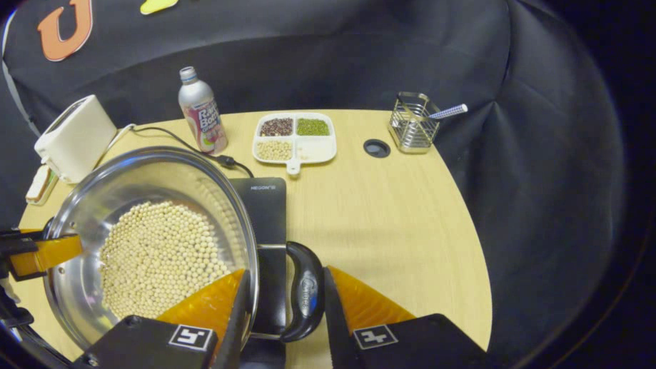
Depth to the surface at column 379, row 66, please. In inches, please.

21.9

Give me the direct distance from the surface at column 255, row 265 to the surface at column 245, row 71. In inches, please.

23.3

I want to know how far the surface at column 123, row 158 is from the camera. In inches, please.

6.9

Of the surface at column 282, row 213 and the surface at column 161, row 252, which is a longer way from the camera?

surface at column 282, row 213

Estimate depth: the surface at column 255, row 265. In inches, please.

5.1

Compare the depth of the surface at column 245, row 71 and the surface at column 114, row 235; which is closer to the camera?

surface at column 114, row 235

Could you tell me how far apart the surface at column 123, row 158 and the surface at column 282, row 213 really are? In inches, please.

8.3

